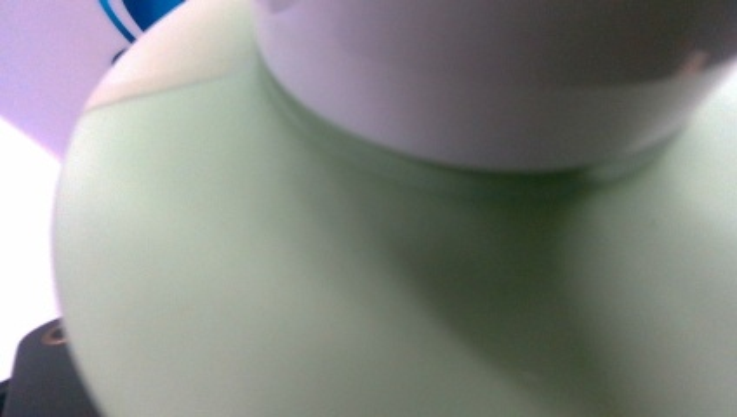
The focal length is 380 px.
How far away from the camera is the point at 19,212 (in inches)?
10.02

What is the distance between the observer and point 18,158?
27.9cm
